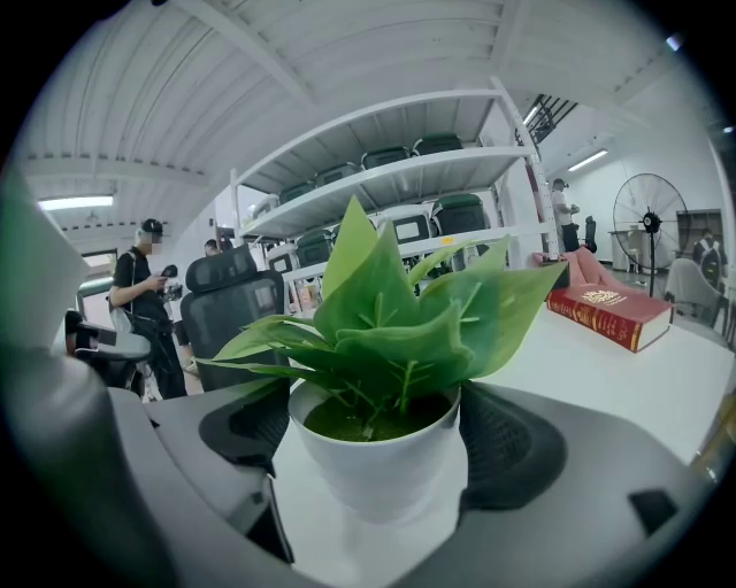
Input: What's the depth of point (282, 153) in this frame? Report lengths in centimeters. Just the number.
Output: 93.3
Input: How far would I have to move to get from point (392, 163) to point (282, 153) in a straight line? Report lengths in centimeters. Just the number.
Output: 80.1
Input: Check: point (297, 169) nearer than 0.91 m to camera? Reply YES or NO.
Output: NO
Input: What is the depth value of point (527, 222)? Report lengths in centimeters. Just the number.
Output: 101.0
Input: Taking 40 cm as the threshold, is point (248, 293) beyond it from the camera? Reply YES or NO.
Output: YES
